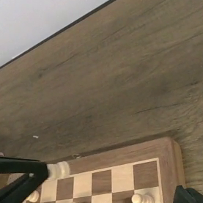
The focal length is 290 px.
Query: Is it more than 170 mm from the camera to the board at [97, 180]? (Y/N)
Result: Y
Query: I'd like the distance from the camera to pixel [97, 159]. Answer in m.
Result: 0.386 m
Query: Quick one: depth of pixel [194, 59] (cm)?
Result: 40.0 cm
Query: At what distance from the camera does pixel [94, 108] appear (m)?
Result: 0.467 m
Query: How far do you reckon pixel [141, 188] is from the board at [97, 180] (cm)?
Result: 6.4 cm
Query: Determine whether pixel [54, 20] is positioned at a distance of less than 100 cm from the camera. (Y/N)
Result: Y
